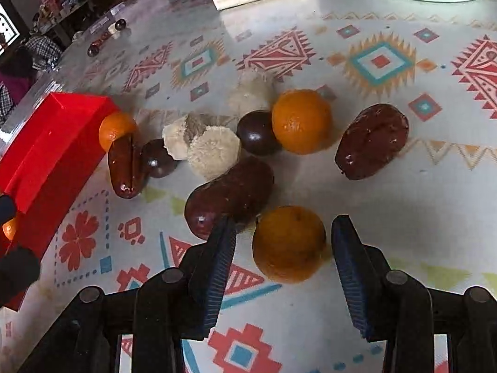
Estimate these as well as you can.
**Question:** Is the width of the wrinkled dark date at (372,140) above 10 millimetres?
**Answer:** Yep

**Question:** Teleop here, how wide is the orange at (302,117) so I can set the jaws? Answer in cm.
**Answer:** 3.2 centimetres

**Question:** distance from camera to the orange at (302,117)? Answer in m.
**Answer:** 0.144 metres

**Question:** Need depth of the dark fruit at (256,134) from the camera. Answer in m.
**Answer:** 0.160 metres

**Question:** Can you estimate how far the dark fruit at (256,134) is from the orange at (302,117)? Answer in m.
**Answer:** 0.031 metres

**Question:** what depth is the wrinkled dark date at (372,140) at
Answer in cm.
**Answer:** 13.2 centimetres

